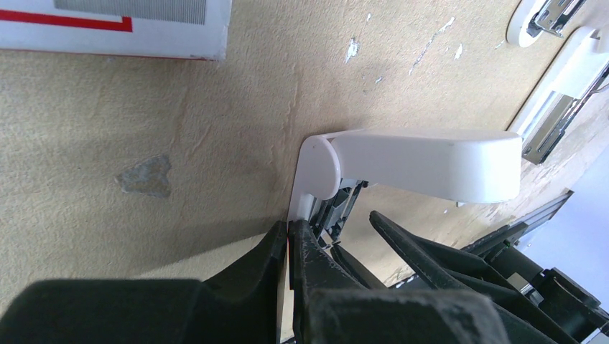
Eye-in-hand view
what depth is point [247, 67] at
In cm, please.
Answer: 9.7
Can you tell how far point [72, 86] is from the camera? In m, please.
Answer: 0.075
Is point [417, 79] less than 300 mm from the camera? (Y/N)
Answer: Y
